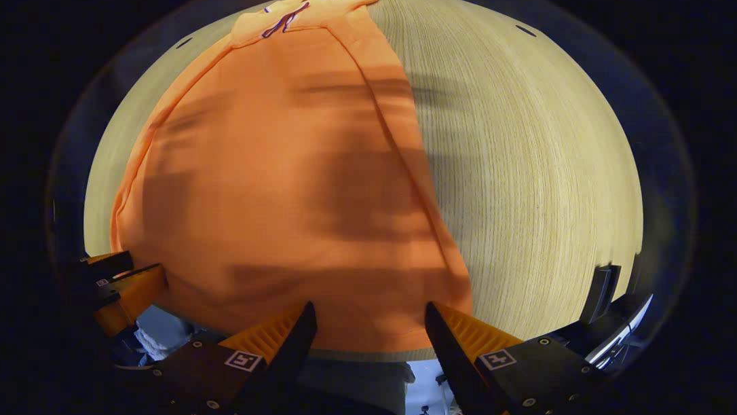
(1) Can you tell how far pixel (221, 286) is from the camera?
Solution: 13.0 cm
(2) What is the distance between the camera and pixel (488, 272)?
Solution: 13.6 cm
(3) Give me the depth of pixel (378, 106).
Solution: 14.7 cm
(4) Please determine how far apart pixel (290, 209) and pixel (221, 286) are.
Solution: 9.2 cm
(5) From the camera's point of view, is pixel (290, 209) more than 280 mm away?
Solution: No
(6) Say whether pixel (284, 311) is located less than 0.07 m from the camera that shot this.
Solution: No
